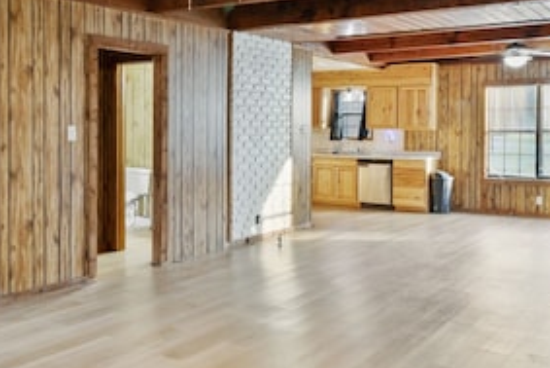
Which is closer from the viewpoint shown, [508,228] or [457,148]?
[508,228]

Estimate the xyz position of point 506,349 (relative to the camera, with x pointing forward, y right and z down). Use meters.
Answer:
(4.10, 1.45, 1.03)

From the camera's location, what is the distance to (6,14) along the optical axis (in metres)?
4.93

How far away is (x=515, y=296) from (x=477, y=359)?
65.0 inches

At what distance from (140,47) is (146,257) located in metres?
2.25

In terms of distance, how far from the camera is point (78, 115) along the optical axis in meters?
5.56

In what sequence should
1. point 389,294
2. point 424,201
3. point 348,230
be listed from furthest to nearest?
1. point 424,201
2. point 348,230
3. point 389,294

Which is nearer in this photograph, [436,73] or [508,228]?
[508,228]

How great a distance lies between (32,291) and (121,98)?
2.55 metres

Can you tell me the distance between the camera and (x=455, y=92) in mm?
11024

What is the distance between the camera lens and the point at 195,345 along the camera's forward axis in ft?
13.6

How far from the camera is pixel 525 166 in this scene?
1060 cm

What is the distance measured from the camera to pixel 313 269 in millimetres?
6358

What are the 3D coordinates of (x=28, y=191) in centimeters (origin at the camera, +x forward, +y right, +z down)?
(520, -202, 6)

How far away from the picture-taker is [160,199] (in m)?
6.43

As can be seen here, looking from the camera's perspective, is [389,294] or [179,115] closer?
[389,294]

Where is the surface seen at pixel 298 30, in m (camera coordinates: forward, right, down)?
(7.44, 0.27, -1.82)

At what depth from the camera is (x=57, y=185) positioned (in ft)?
17.9

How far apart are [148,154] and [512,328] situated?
587 cm

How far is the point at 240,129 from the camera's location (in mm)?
7513

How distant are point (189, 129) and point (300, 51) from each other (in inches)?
109

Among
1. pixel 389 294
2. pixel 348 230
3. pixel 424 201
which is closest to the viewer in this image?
pixel 389 294

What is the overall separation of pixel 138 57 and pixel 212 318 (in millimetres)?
3418
